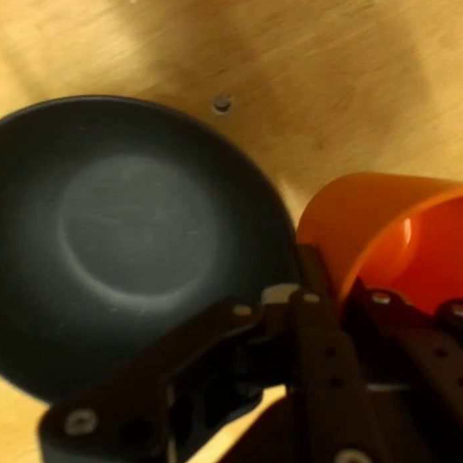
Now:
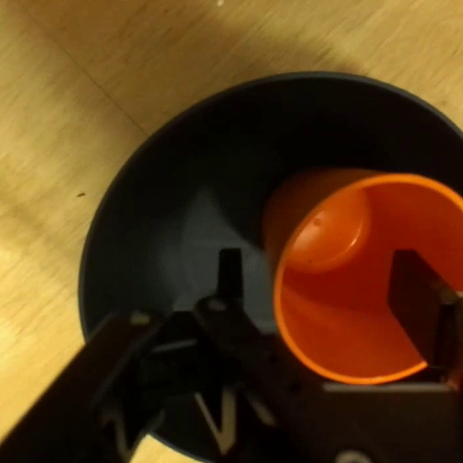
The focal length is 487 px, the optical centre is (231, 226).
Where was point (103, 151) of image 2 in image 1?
[7, 101]
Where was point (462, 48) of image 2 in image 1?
[344, 102]
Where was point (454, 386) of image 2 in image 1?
on the gripper
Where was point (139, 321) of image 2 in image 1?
on the gripper
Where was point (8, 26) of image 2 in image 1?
out of view
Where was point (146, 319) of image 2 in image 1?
on the gripper
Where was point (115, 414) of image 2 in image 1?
on the gripper
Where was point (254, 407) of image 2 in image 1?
on the gripper
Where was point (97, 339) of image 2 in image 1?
on the gripper
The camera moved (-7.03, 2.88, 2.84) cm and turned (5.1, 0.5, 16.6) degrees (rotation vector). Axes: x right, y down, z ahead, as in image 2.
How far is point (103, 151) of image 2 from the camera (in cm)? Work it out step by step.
Same point in image 1: (7, 101)
Lens distortion: small
Without the rotation = (7, 101) rotated by (-5.1, -0.5, -16.6) degrees = (-15, 214)
Shift in x = -15 − 103 = -118 px
Pixels from centre = -15 − 231 = -246 px
Depth = (focal length × move right − pixels from centre × move ahead) ÷ shift = (487 × (-7.03) − (-246) × 2.84) ÷ (-118) = (-3423.61 − (-698.64)) ÷ (-118) = -2724.97 ÷ (-118) = 23.1 cm
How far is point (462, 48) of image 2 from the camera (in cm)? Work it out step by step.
Same point in image 1: (344, 102)
Lens distortion: small
Without the rotation = (344, 102) rotated by (-5.1, -0.5, -16.6) degrees = (304, 121)
Shift in x = 304 − 462 = -158 px
Pixels from centre = 304 − 231 = 73 px
Depth = (focal length × move right − pixels from centre × move ahead) ÷ shift = (487 × (-7.03) − 73 × 2.84) ÷ (-158) = (-3423.61 − 207.32) ÷ (-158) = -3630.93 ÷ (-158) = 23.0 cm
